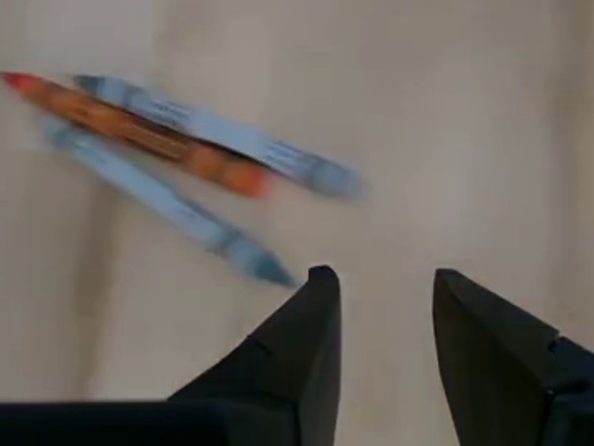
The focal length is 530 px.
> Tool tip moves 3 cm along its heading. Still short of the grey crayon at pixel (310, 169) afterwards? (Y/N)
Y
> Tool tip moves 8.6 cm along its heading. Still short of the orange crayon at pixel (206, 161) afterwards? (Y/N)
N
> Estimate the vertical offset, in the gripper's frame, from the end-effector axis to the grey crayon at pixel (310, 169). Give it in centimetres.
Go 1.1 cm up.
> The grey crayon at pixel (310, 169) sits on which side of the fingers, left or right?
For the grey crayon at pixel (310, 169), it's left.
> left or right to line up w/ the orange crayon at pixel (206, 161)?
For the orange crayon at pixel (206, 161), it's left.
